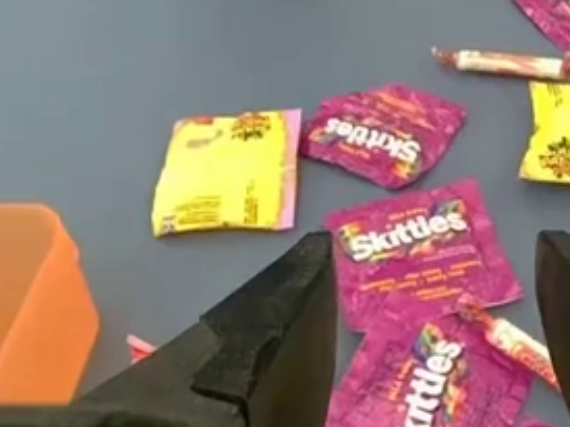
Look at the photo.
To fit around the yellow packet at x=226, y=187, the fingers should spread 3 in.
